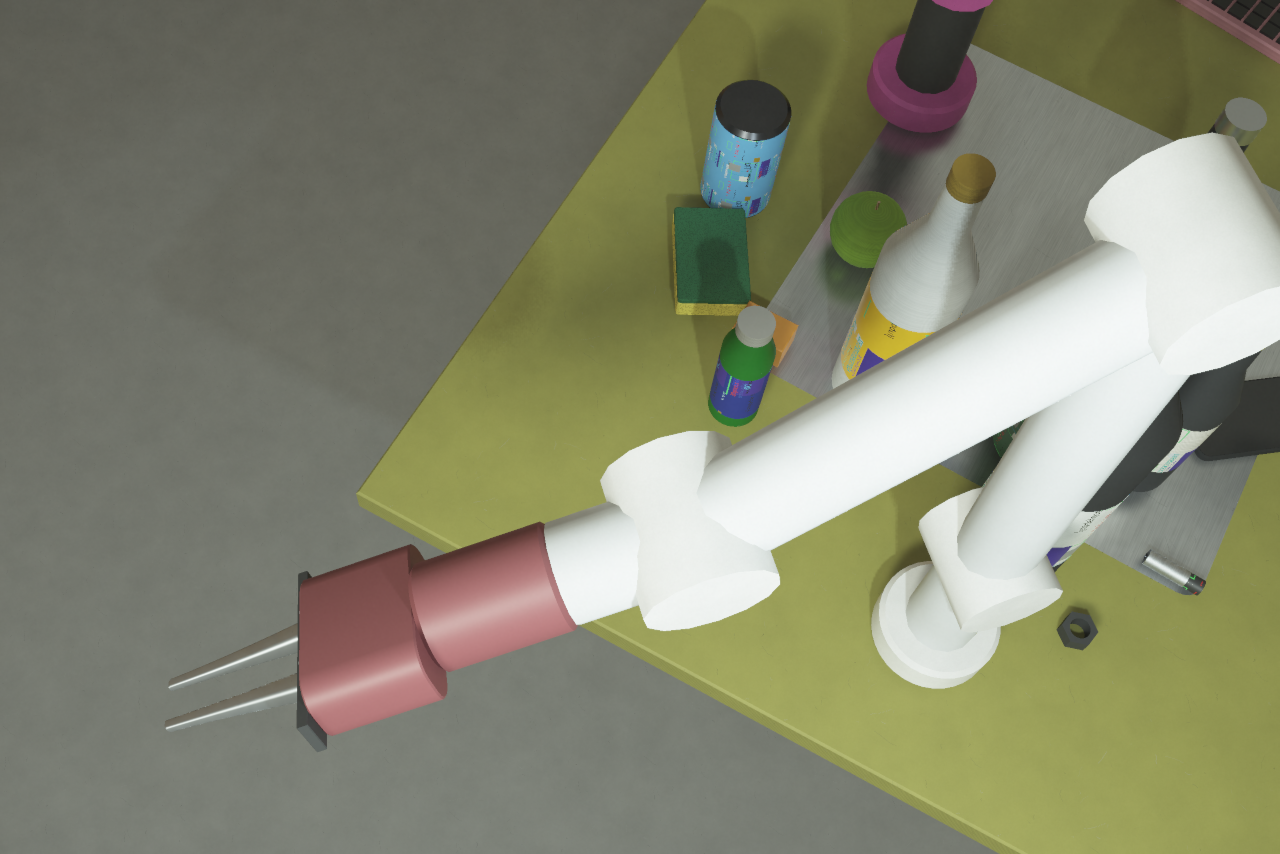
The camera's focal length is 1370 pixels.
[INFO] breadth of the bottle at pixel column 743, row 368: 4 centimeters.
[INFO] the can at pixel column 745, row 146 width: 6 centimeters.
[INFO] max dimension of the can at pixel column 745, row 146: 12 centimeters.
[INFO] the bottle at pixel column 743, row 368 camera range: 109 centimeters.
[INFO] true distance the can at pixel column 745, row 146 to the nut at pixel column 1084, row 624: 48 centimeters.
